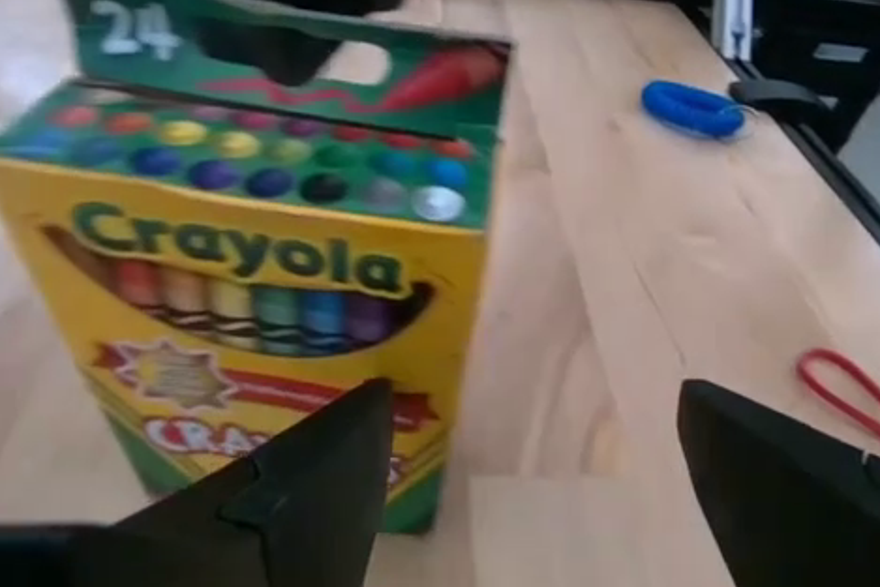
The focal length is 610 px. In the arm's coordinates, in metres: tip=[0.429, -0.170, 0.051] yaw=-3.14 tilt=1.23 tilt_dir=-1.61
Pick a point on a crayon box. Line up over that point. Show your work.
Crayon box: at (244, 207)
Spot straight below the gripper: (500, 569)
Gap right in the image ≈ -0.047 m
Gap up in the image ≈ 0.000 m
Image right, in the arm's axes = (cos(yaw), sin(yaw)) = (cos(-3.14), sin(-3.14)) = (-1.000, -0.002)
Image up, in the arm's axes = (-sin(yaw), cos(yaw)) = (0.002, -1.000)
Move = gap right × image right + gap up × image up = -0.047 × (-1.000, -0.002) + 0.000 × (0.002, -1.000) = (0.047, 0.000) m
Goal = tip + move = (0.429, -0.170) + (0.047, 0.000) = (0.476, -0.170) m
Distance to move = √(0.047² + 0.000²) = 0.047 m
Lined up to begin with (within 0.02 m)? 0.047 ≥ 0.02, so no
